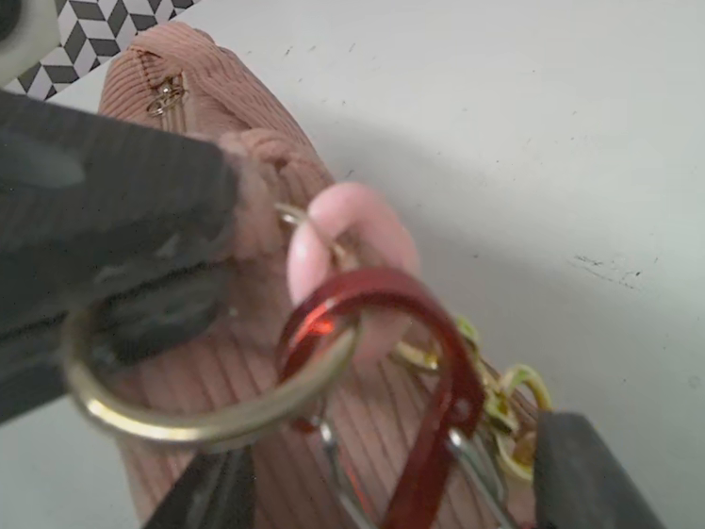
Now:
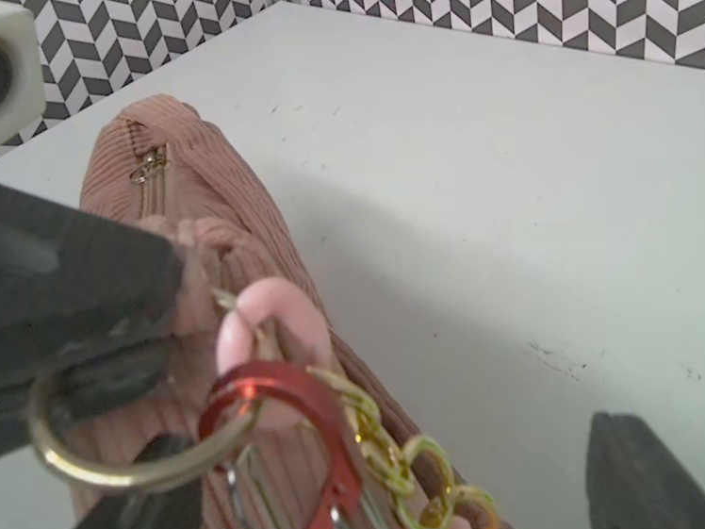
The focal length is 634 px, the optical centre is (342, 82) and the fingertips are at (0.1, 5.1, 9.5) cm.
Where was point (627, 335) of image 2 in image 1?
[681, 239]
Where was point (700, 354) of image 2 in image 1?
out of view
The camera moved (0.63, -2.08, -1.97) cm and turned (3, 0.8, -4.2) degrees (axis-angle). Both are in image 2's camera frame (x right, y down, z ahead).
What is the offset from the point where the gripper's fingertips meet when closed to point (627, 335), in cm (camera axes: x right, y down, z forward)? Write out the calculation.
Same point in image 1: (681, 239)
Lens distortion: small, but non-square pixels can throw off triangulation
Depth by eye: about 29.4 cm
Right of the camera: about 13.1 cm
Down from the camera: about 10.9 cm
Offset = (right, down, depth) - fingertips = (13.1, 10.9, 29.4) - (0.1, 5.1, 9.5) = (13.0, 5.8, 19.9) cm
Between the fingers? no
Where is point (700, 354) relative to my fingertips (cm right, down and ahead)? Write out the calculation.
Same point in image 1: out of view, so can't triangulate
Depth by eye: about 28.0 cm
Right of the camera: about 15.8 cm
Down from the camera: about 11.2 cm
Offset = (right, down, depth) - fingertips = (15.8, 11.2, 28.0) - (0.1, 5.1, 9.5) = (15.7, 6.1, 18.5) cm
Between the fingers? no
